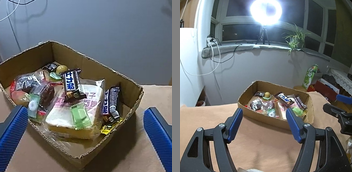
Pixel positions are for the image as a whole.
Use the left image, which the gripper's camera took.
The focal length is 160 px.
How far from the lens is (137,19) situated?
631 mm

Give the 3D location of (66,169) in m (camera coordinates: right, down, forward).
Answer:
(-0.030, 0.133, 0.235)

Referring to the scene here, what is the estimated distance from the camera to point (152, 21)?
0.63 m

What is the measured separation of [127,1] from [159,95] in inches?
17.18

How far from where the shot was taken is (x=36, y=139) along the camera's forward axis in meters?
0.27

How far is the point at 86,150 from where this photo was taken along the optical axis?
9.96 inches

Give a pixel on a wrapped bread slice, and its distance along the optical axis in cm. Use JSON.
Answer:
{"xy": [60, 116], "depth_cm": 26.4}

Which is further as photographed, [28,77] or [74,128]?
[28,77]

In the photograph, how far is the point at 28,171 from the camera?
227 millimetres

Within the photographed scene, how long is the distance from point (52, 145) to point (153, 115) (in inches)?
6.06

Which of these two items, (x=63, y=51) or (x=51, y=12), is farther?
(x=51, y=12)

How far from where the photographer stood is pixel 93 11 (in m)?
0.63

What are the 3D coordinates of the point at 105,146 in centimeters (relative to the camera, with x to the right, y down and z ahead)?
(3.3, 10.4, 26.5)

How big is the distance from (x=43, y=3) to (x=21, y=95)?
19.85 inches

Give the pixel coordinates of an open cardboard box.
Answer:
(133, 106)

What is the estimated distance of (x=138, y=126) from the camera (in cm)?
29.1

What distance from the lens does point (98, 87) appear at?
0.29 metres

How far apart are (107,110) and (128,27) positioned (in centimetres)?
50.2

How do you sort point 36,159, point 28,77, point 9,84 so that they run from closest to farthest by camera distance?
1. point 36,159
2. point 28,77
3. point 9,84
